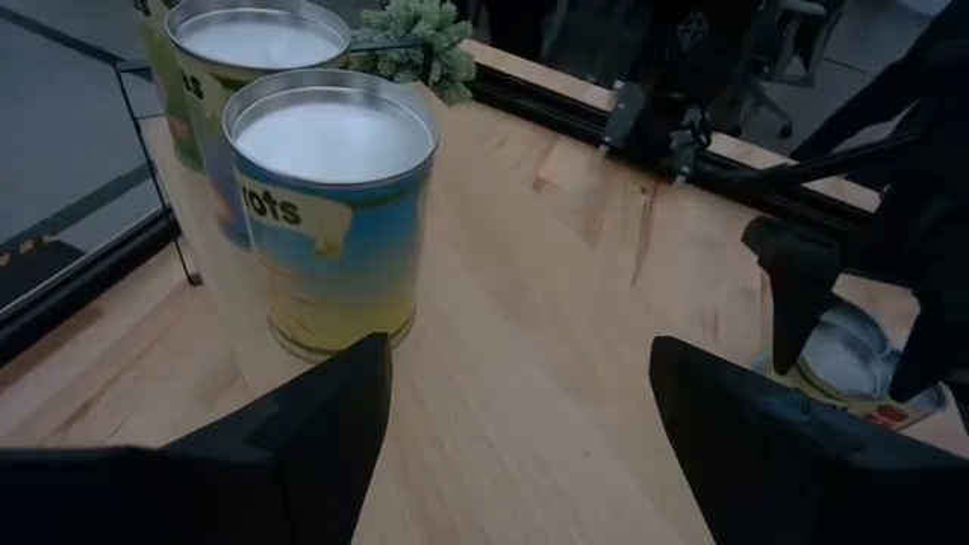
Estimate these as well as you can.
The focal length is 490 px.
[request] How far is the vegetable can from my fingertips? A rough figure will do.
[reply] 9 centimetres.
